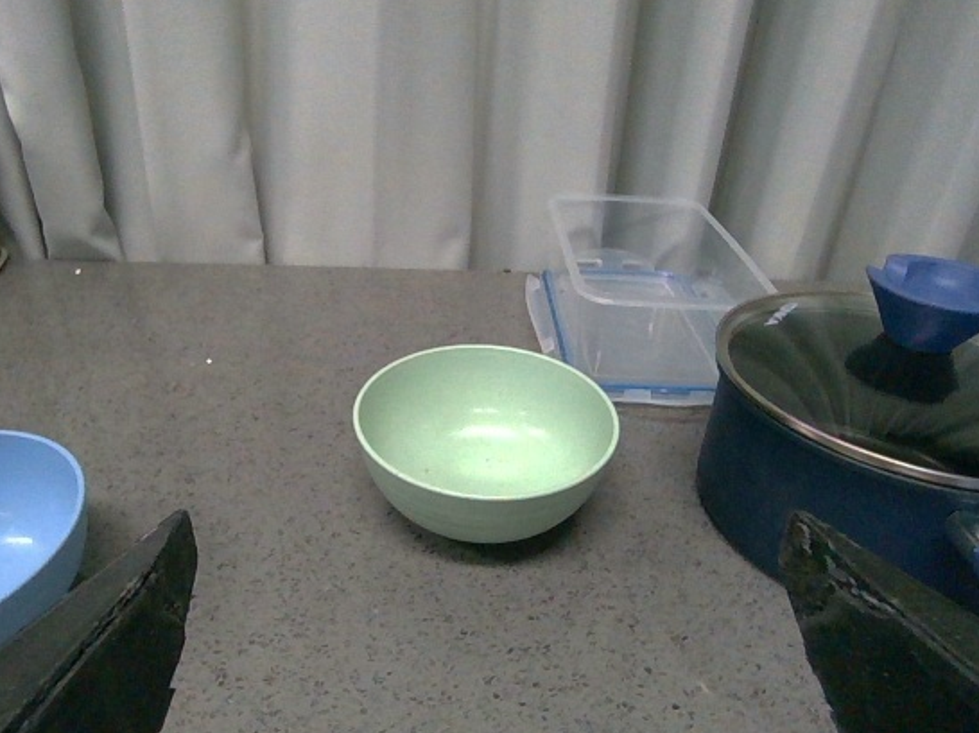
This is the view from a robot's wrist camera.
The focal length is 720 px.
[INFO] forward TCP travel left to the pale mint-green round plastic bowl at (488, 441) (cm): 27.8
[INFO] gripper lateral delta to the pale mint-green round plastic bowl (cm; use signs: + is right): 3.6
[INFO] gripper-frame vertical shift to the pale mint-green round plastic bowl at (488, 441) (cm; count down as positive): 18.6
